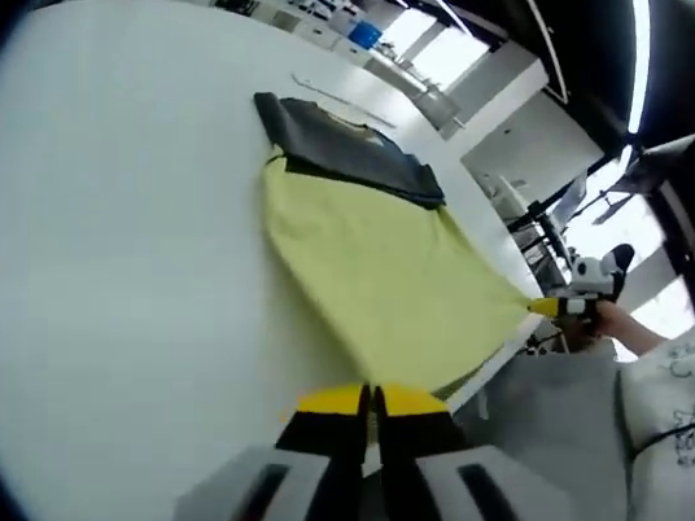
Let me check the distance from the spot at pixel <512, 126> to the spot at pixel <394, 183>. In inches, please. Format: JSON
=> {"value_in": 210.8}
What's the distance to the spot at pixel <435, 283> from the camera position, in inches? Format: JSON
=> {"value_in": 11.2}
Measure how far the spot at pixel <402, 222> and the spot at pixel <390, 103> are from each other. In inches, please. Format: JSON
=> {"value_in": 26.9}
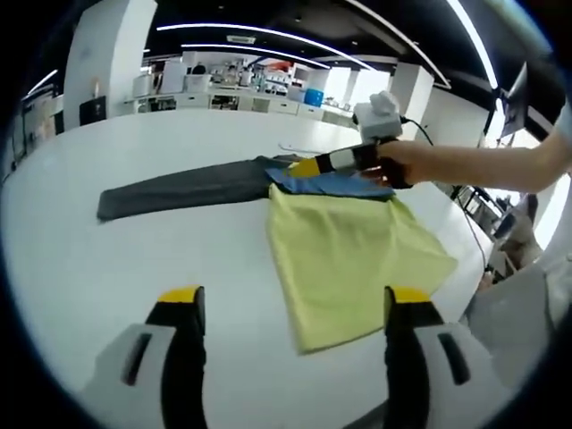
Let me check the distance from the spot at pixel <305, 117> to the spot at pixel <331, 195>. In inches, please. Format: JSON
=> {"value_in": 93.1}
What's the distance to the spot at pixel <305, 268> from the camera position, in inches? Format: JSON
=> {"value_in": 8.6}
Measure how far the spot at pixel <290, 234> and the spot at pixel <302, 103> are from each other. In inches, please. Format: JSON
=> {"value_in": 105.6}
